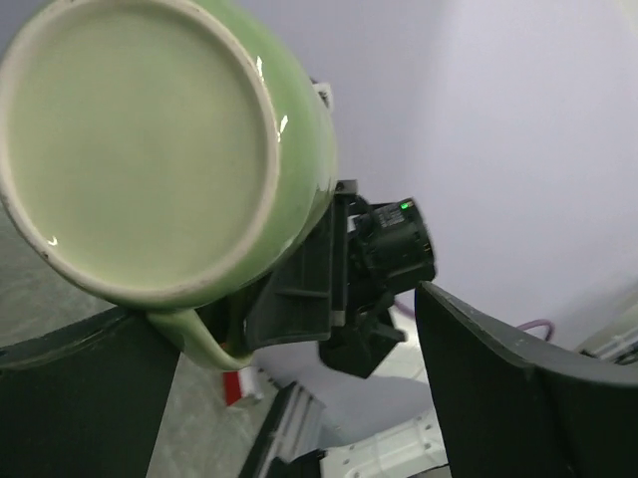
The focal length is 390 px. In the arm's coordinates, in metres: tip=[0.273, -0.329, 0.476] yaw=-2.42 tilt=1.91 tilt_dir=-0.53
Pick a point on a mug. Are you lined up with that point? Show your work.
Mug: at (169, 149)
Going straight down, the gripper lands at: (260, 328)
Error right in the image ≈ -0.060 m
Error up in the image ≈ -0.041 m, ignoring height (the point only appears above the landing spot because of the viewpoint)
Image right, in the arm's axes = (cos(yaw), sin(yaw)) = (cos(-2.42), sin(-2.42)) = (-0.751, -0.661)
Image up, in the arm's axes = (-sin(yaw), cos(yaw)) = (0.661, -0.751)
Move = error right * image right + error up * image up = -0.060 * (-0.751, -0.661) + (-0.041) * (0.661, -0.751) = (0.018, 0.070) m
Goal = tip + move = (0.273, -0.329) + (0.018, 0.070) = (0.291, -0.259) m
Length of the move = sqrt(0.018^2 + 0.070^2) = 0.072 m
Lined up (within 0.02 m)? 0.072 >= 0.02, so no
